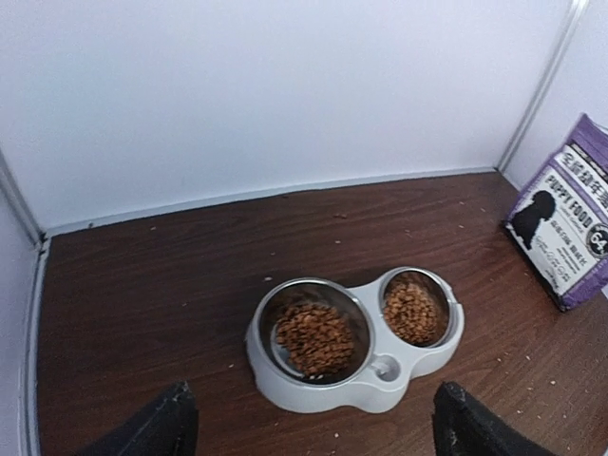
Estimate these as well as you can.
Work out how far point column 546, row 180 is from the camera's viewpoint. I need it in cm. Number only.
52
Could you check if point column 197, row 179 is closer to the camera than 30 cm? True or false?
false
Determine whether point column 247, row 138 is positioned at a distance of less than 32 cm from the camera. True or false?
false
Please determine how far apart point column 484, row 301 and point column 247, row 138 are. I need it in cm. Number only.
50
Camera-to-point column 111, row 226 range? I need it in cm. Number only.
48
